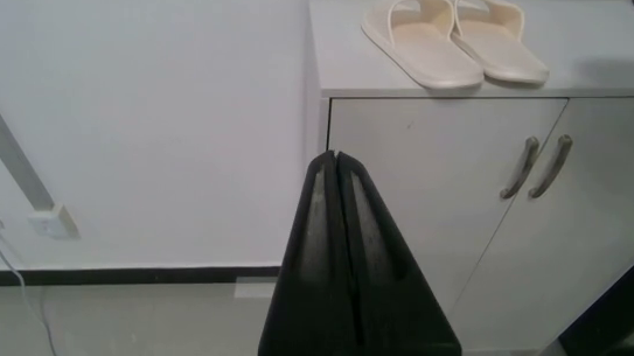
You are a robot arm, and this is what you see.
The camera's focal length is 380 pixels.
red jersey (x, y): red jersey not found
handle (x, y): column 520, row 168
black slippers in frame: N
